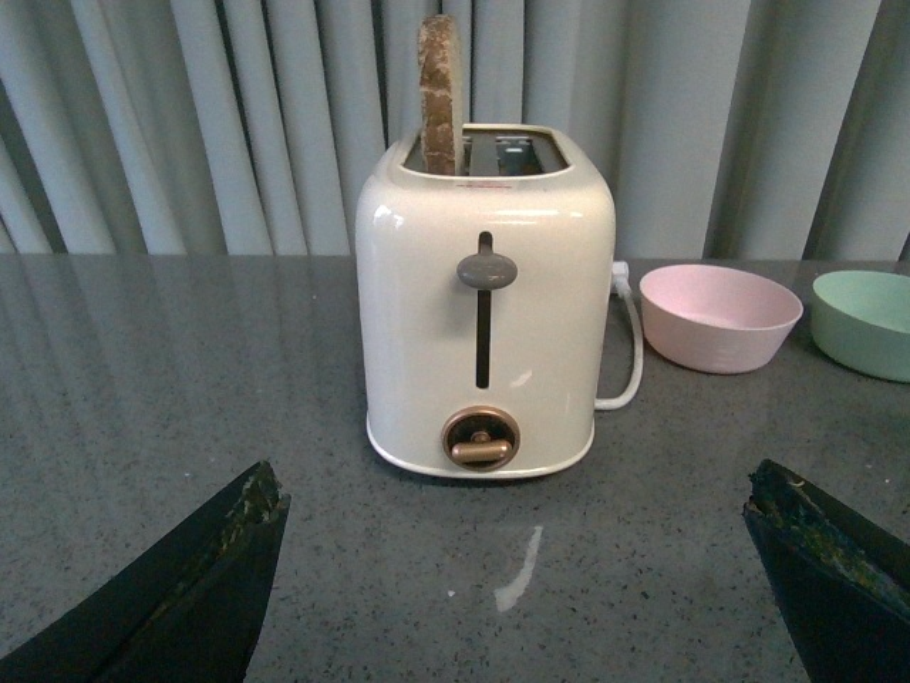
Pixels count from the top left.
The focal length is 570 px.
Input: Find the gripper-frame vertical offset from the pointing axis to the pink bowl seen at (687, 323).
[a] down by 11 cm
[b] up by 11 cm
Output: [a] down by 11 cm
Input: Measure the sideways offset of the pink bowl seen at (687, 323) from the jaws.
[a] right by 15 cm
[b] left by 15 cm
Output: [a] right by 15 cm
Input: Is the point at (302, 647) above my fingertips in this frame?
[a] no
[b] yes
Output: [a] no
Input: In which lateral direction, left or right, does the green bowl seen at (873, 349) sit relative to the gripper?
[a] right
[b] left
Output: [a] right
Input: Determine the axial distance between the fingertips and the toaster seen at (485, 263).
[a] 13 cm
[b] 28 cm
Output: [a] 13 cm
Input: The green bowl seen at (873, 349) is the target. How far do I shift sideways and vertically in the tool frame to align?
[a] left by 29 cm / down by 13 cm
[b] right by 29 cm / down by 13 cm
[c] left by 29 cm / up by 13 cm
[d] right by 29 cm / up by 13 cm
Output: [b] right by 29 cm / down by 13 cm
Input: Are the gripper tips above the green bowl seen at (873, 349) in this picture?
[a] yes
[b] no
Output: [b] no
